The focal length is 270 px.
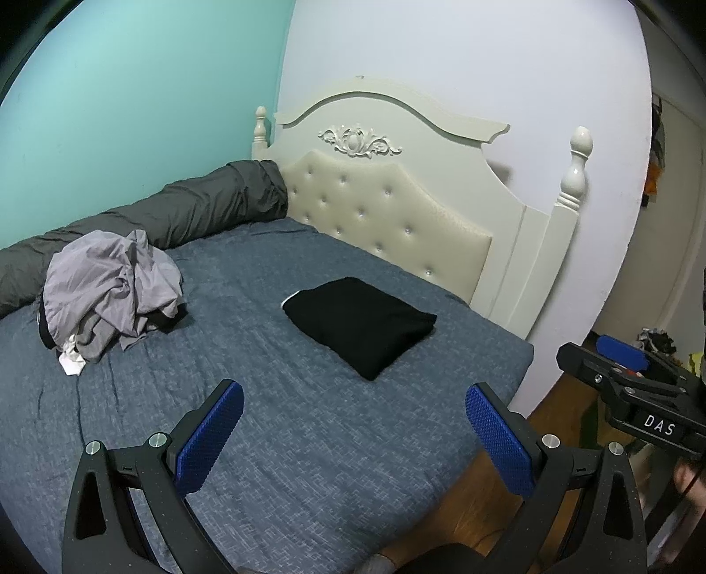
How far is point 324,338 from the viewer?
1.845 feet

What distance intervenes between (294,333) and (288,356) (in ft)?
0.232

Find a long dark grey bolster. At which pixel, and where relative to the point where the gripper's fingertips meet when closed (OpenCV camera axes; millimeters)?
[177,217], offset (-683, -368, 738)

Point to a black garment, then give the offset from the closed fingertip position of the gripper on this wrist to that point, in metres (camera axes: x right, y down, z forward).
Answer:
(360, 324), offset (0.017, 0.009, 0.428)

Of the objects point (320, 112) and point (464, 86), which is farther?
point (320, 112)

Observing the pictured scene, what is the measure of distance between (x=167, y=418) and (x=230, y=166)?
1.084 metres

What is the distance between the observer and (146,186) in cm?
90.3

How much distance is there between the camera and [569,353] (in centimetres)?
12.4

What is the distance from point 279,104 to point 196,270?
3.241ft

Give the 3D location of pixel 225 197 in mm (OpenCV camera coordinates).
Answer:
(-515, -428, 966)

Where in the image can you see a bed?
(309, 440)

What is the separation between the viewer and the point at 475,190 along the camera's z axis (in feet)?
1.982

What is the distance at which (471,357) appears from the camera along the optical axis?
1.782 feet

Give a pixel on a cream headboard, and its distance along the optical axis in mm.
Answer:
(389, 207), 796 mm

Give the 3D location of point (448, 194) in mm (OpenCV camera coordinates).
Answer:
(257, -291, 661)

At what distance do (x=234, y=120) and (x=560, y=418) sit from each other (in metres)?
2.191

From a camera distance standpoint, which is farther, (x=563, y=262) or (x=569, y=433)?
(x=569, y=433)

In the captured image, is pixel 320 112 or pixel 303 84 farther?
pixel 303 84

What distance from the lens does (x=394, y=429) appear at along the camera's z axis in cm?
40.6

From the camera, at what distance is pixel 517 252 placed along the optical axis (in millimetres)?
585

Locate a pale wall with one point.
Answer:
(463,66)

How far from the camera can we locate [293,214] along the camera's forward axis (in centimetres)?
114.0
